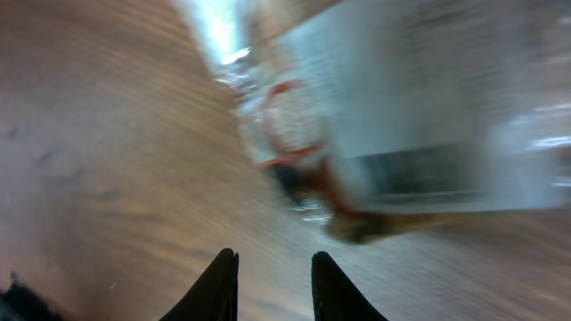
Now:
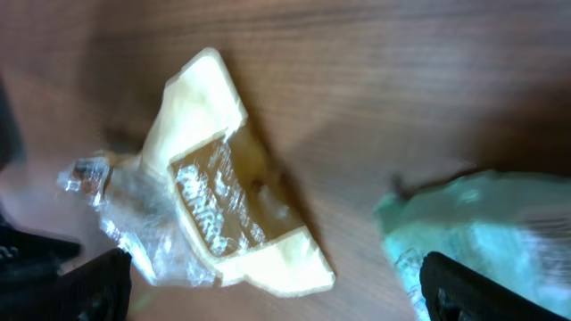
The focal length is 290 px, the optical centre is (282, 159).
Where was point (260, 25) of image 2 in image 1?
out of view
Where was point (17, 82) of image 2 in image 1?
out of view
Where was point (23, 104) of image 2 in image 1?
out of view
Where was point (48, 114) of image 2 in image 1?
out of view
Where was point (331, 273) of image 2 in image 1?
out of view
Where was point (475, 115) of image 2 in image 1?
out of view
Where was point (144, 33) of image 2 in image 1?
out of view
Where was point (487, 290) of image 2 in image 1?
on the gripper
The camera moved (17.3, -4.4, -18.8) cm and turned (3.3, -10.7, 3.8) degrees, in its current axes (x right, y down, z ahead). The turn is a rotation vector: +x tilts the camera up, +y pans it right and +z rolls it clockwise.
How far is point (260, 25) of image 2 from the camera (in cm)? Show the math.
In image 1: out of view, so can't triangulate
Estimated depth ≈ 14.9 cm
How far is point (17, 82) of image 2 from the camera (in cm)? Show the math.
In image 1: out of view, so can't triangulate
Estimated depth ≈ 37.8 cm
